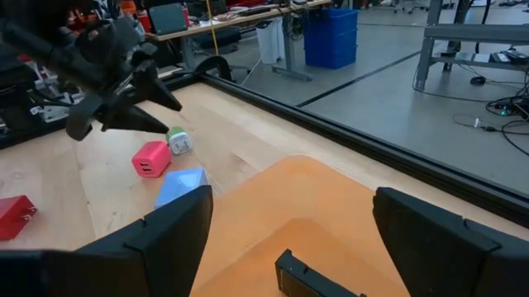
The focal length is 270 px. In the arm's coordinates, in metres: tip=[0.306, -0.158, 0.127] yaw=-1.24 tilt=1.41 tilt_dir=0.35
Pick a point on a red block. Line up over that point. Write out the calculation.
Red block: at (17, 207)
Spot straight below the gripper: below the image
Error right in the image ≈ -0.310 m
Error up in the image ≈ 0.144 m
Image right, in the arm's axes = (cos(yaw), sin(yaw)) = (cos(-1.24), sin(-1.24)) = (0.325, -0.946)
Image up, in the arm's axes = (-sin(yaw), cos(yaw)) = (0.946, 0.325)
Move = error right × image right + error up × image up = -0.310 × (0.325, -0.946) + 0.144 × (0.946, 0.325) = (0.035, 0.340) m
Goal = tip + move = (0.306, -0.158) + (0.035, 0.340) = (0.341, 0.182) m
Length of the move = √(0.035² + 0.340²) = 0.342 m
Lined up before the move (within 0.02 m)? 0.342 ≥ 0.02, so no
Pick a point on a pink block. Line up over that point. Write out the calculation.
Pink block: at (151, 159)
Spot straight below the gripper: below the image
Error right in the image ≈ -0.169 m
Error up in the image ≈ 0.202 m
Image right, in the arm's axes = (cos(yaw), sin(yaw)) = (cos(-1.24), sin(-1.24)) = (0.325, -0.946)
Image up, in the arm's axes = (-sin(yaw), cos(yaw)) = (0.946, 0.325)
Move = error right × image right + error up × image up = -0.169 × (0.325, -0.946) + 0.202 × (0.946, 0.325) = (0.136, 0.226) m
Goal = tip + move = (0.306, -0.158) + (0.136, 0.226) = (0.442, 0.068) m
Length of the move = √(0.136² + 0.226²) = 0.264 m
Lined up before the move (within 0.02 m)? 0.264 ≥ 0.02, so no
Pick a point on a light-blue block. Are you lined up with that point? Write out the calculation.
Light-blue block: at (183, 181)
Spot straight below the gripper: below the image
Error right in the image ≈ -0.116 m
Error up in the image ≈ 0.153 m
Image right, in the arm's axes = (cos(yaw), sin(yaw)) = (cos(-1.24), sin(-1.24)) = (0.325, -0.946)
Image up, in the arm's axes = (-sin(yaw), cos(yaw)) = (0.946, 0.325)
Move = error right × image right + error up × image up = -0.116 × (0.325, -0.946) + 0.153 × (0.946, 0.325) = (0.107, 0.159) m
Goal = tip + move = (0.306, -0.158) + (0.107, 0.159) = (0.413, 0.001) m
Length of the move = √(0.107² + 0.159²) = 0.192 m
Lined up (within 0.02 m)? 0.192 ≥ 0.02, so no
